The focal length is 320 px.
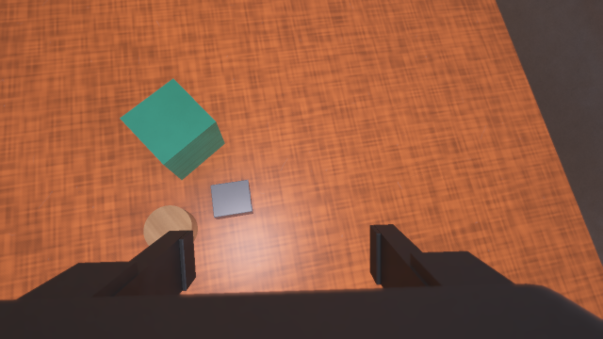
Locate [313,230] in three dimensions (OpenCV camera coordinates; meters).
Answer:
(0.010, 0.053, 0.280)

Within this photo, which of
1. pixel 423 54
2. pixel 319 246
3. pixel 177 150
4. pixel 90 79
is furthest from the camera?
pixel 423 54

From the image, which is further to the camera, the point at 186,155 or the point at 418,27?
the point at 418,27

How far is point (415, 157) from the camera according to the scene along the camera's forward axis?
1.006 ft

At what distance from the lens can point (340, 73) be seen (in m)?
0.32

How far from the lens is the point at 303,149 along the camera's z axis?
0.30 m

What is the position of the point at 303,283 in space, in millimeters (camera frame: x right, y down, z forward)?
(2, 96, 267)

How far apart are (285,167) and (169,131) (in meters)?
0.10

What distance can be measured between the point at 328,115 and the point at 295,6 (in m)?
0.13

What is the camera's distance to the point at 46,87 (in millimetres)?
292

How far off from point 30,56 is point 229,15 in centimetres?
19.0

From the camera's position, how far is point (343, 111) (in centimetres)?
31.3

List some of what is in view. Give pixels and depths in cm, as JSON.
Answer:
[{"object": "cylinder", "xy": [168, 222], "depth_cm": 25.0}, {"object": "block", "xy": [231, 200], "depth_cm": 26.4}]

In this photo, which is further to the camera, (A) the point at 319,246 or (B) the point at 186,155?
(A) the point at 319,246

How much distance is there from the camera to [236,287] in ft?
0.86

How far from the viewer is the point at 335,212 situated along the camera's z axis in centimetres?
28.6

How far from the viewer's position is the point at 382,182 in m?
0.30

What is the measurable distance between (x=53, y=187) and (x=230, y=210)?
153mm
